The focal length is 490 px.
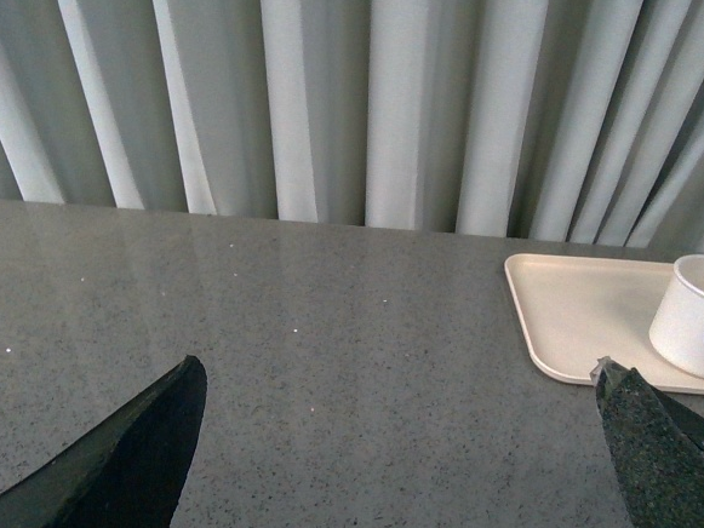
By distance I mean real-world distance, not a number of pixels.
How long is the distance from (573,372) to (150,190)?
2.025 feet

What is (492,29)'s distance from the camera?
54.2 cm

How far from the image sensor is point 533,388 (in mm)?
420

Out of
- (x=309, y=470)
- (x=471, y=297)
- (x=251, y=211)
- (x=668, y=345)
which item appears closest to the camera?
(x=309, y=470)

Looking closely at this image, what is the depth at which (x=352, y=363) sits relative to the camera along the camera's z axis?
17.45 inches

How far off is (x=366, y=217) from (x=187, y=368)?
623mm

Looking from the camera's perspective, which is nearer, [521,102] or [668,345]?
[668,345]

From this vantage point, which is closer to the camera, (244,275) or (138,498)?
(138,498)

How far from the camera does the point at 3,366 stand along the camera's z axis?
0.435 metres

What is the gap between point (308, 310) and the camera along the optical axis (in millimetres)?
515

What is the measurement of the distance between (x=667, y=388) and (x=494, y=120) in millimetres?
344

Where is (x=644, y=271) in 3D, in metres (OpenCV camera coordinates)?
(0.363, 0.010, 0.595)

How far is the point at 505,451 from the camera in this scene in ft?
1.188

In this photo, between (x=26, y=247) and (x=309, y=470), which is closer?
(x=309, y=470)

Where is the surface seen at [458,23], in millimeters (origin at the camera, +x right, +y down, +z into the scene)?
(124, -280, 564)

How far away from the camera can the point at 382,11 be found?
541mm

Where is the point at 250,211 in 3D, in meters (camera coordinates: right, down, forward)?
(-0.155, -0.080, 0.741)

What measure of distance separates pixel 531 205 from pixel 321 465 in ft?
1.569

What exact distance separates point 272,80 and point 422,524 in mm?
507

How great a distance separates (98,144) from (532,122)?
0.591 meters

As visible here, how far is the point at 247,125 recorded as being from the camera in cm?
66.8

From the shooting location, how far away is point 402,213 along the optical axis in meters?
0.676

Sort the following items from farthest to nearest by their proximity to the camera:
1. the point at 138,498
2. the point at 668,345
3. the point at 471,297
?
the point at 471,297
the point at 668,345
the point at 138,498
